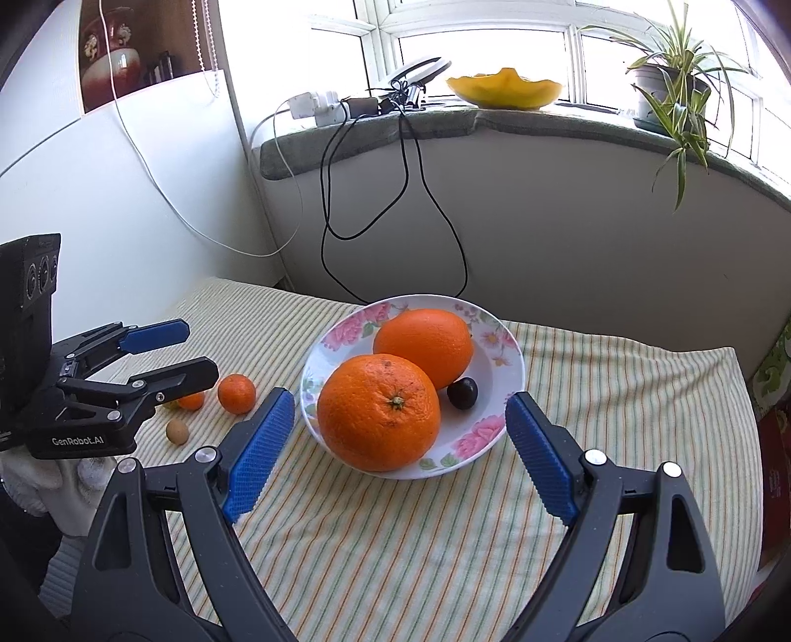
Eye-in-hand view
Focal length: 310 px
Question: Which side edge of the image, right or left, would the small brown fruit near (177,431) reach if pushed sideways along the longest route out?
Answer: Right.

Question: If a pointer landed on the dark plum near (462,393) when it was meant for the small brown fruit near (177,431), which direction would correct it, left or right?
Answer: Left.

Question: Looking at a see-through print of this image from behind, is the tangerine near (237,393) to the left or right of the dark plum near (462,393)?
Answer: Right.

